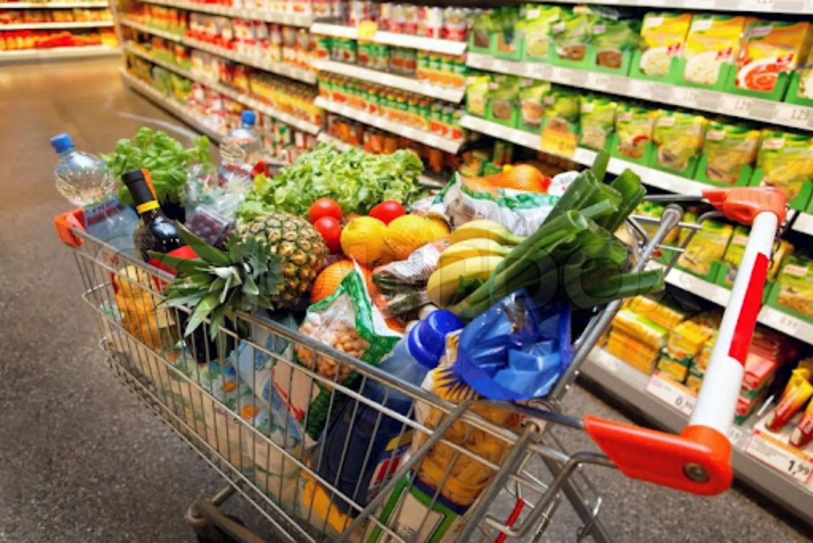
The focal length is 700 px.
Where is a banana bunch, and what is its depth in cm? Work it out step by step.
Location: (469, 258)
Endpoints: (428, 296), (503, 226)
Apparent size = √((503 − 428)² + (296 − 226)²) = 103 px
Real size ≈ 12.4 cm
Depth = focal length × real size / apparent size = 700 × 12.4 / 103 = 84.3 cm
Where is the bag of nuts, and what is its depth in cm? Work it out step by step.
Location: (339, 334)
Endpoints: (296, 417), (363, 277)
Apparent size = √((363 − 296)² + (417 − 277)²) = 155 px
Real size ≈ 19.5 cm
Depth = focal length × real size / apparent size = 700 × 19.5 / 155 = 88.1 cm
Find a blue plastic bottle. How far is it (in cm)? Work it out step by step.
Location: (389, 433)
Endpoints: (335, 503), (441, 310)
Apparent size = √((441 − 335)² + (503 − 310)²) = 220 px
Real size ≈ 27.1 cm
Depth = focal length × real size / apparent size = 700 × 27.1 / 220 = 86.2 cm
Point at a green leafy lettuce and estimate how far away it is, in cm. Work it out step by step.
Location: (336, 181)
Endpoints: (247, 194), (422, 170)
Apparent size = √((422 − 247)² + (194 − 170)²) = 177 px
Real size ≈ 32.4 cm
Depth = focal length × real size / apparent size = 700 × 32.4 / 177 = 128.1 cm
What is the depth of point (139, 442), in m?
1.675
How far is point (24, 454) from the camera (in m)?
1.637
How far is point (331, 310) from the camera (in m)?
0.902
